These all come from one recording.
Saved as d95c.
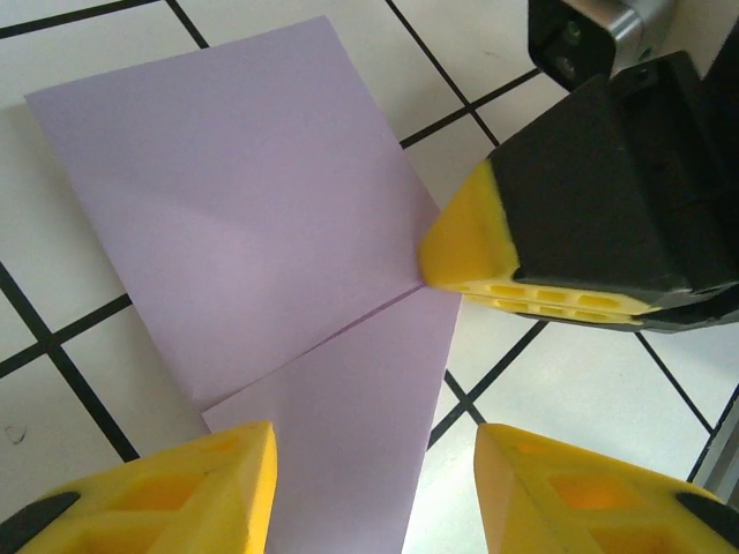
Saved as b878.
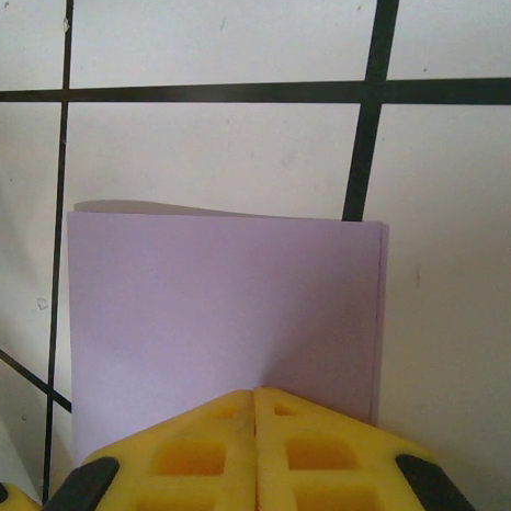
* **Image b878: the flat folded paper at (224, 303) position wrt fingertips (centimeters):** left 1; up 2; forward 1
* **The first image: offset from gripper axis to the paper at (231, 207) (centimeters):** left 5; up 2
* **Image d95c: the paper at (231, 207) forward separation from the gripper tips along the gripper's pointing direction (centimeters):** 9
